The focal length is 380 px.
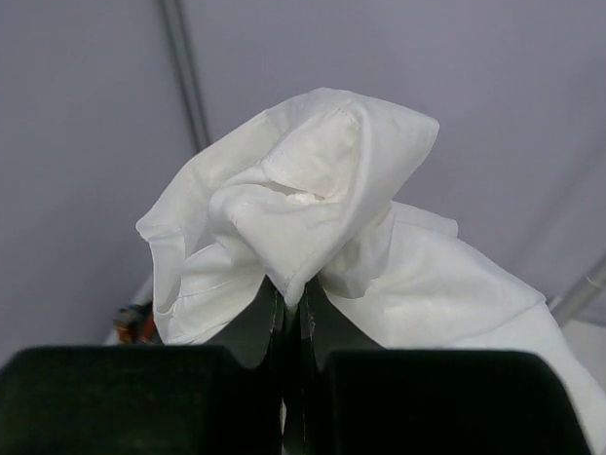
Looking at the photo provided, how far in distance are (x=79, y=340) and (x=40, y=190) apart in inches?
9.53

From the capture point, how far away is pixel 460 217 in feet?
2.144

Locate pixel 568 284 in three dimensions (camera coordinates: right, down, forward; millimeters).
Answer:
(478, 102, 676)

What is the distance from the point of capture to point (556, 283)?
684 millimetres

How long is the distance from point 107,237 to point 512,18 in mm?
607

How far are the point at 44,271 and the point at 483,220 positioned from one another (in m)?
0.661

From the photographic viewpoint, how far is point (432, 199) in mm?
647

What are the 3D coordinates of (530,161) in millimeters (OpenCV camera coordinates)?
(325, -95, 539)

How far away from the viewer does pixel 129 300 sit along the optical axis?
0.651 m

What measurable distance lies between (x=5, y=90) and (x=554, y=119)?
63.9cm

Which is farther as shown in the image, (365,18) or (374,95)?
(374,95)

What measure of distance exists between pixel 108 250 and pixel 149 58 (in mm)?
298

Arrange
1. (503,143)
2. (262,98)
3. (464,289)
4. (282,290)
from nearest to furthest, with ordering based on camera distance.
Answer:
(282,290), (464,289), (503,143), (262,98)

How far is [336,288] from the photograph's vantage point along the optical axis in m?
0.138

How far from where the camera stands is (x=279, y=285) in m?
0.114

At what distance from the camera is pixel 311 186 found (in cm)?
13.0

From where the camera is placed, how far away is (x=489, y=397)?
1.25 inches

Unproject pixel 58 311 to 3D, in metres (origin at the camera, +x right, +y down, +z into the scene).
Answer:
(-0.335, 0.115, 0.515)

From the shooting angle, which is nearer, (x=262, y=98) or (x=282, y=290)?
(x=282, y=290)

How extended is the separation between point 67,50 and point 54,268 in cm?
27.1

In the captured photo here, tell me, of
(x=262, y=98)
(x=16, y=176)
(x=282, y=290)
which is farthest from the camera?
(x=262, y=98)

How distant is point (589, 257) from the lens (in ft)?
2.037
